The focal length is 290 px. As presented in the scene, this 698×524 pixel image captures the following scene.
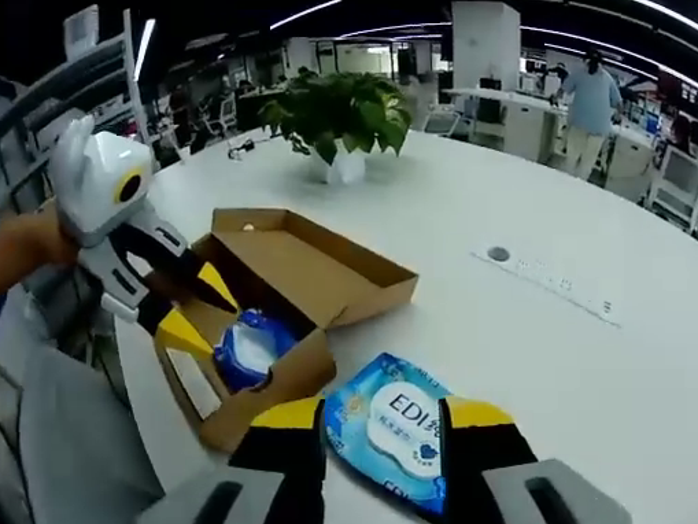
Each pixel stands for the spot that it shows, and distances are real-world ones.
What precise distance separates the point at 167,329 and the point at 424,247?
0.406 m

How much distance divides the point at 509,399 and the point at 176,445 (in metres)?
0.394

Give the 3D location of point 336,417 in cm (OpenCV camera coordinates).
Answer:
(-1.4, 13.9, 23.3)

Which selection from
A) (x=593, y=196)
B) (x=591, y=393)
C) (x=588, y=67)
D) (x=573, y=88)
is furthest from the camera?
(x=573, y=88)

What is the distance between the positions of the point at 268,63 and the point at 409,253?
6.634 meters

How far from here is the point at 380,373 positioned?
270mm

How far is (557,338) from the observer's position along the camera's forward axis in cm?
29.7

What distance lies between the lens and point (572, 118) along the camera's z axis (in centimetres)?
169.8

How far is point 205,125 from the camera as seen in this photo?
4.401 metres

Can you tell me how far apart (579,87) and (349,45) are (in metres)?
5.303

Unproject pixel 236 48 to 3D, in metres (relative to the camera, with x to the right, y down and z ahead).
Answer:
(-2.579, -4.593, 4.649)

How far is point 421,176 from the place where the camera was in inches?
28.31

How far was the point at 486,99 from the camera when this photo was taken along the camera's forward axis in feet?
12.325

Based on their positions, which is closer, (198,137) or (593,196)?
(593,196)

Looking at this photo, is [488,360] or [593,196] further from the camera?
[593,196]

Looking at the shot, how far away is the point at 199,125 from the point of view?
4.389 meters

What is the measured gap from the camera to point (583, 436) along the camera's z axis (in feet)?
0.623

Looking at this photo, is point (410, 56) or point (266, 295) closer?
point (266, 295)

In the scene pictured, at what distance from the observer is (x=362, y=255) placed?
1.366ft

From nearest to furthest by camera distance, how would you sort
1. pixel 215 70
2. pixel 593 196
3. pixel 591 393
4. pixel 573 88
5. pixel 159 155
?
pixel 591 393 → pixel 593 196 → pixel 573 88 → pixel 159 155 → pixel 215 70

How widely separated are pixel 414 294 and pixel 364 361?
0.127m

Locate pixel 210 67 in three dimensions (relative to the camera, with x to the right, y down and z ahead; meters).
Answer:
(-3.094, -4.138, 4.644)

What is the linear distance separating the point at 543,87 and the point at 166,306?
5.651 metres
